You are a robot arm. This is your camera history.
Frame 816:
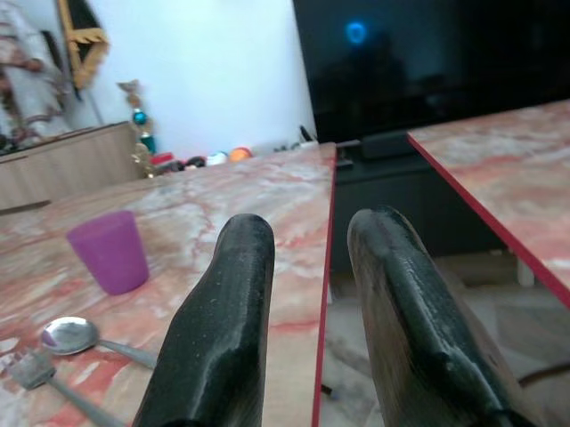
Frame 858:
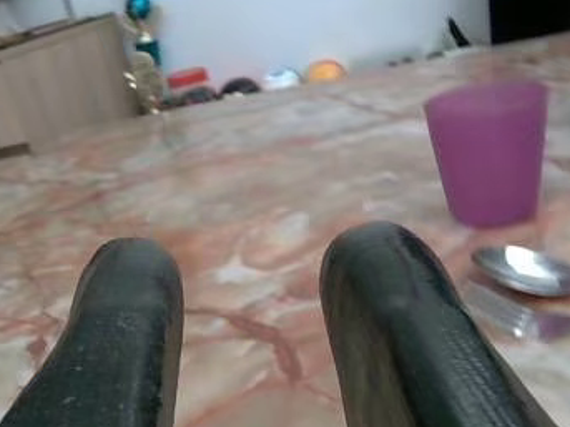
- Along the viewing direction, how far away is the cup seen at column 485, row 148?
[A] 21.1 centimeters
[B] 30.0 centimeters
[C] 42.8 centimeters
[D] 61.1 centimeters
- C
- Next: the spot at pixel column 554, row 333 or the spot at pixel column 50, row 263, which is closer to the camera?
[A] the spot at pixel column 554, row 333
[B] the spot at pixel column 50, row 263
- A
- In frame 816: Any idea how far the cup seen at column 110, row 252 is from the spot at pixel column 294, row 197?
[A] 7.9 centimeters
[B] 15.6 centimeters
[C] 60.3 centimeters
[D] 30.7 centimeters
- D
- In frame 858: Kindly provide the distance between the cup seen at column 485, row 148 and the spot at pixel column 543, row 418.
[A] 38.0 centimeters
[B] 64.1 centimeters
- A
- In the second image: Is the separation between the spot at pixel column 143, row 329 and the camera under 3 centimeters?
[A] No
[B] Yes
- A
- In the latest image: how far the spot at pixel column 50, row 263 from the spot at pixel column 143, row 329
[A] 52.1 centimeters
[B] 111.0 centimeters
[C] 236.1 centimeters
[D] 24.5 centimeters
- A
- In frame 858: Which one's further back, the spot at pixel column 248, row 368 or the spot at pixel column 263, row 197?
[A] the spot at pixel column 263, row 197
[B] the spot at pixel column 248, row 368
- A
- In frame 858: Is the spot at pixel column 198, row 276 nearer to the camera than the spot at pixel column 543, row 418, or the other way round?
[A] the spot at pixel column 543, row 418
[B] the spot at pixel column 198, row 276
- A
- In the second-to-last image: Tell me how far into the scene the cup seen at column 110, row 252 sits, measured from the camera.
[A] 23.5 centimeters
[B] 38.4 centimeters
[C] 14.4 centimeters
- B
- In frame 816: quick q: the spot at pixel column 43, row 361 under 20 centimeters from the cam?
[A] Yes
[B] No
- B
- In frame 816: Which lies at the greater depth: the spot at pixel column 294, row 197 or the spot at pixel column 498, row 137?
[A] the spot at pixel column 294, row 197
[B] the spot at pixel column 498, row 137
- B
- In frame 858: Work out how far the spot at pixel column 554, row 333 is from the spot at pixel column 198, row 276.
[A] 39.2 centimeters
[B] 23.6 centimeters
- B
